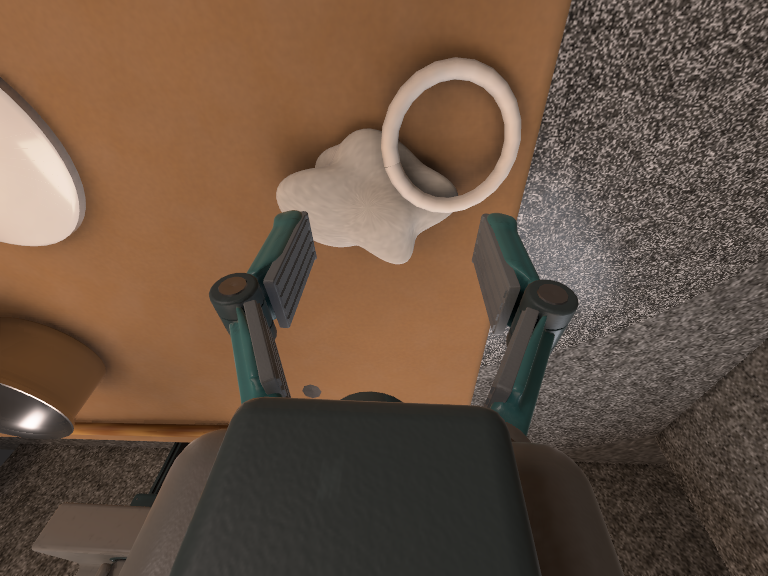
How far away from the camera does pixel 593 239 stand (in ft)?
3.906

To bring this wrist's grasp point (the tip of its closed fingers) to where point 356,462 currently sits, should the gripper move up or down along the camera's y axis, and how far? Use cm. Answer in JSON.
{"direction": "down", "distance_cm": 3.4}

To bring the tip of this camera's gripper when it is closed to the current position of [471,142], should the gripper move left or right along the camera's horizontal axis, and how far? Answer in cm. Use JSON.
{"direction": "right", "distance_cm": 6.4}

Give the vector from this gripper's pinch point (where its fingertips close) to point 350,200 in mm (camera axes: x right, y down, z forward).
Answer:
(-30, -52, 119)

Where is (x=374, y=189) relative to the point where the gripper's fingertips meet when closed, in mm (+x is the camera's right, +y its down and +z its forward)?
(-11, -60, 118)

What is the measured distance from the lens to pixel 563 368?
1.721 m

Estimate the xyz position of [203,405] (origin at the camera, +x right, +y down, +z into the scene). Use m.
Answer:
(-0.310, 0.202, 0.556)

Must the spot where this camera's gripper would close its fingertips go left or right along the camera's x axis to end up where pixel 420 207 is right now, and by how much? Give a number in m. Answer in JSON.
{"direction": "right", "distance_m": 0.025}

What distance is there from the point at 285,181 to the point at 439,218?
0.127 meters

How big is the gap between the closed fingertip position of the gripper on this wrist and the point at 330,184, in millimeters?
137

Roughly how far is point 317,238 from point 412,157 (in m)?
0.102

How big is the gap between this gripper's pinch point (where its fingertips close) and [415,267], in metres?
0.200

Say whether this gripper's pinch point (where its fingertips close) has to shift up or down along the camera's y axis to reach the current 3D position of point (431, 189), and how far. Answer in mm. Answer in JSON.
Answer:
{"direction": "up", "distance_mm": 61}

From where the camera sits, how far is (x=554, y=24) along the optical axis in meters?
0.201

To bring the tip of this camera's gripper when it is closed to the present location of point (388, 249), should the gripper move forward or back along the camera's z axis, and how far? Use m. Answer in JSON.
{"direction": "forward", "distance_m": 0.142}

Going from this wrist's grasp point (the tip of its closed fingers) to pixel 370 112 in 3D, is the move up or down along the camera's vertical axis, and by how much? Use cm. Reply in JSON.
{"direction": "up", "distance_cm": 11.3}

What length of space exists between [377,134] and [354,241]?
8.5cm

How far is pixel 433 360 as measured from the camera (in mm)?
437

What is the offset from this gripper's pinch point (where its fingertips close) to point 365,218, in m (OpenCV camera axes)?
(-0.019, -0.039, 0.125)

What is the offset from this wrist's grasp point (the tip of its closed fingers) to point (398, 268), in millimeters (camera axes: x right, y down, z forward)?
(11, -4, 200)
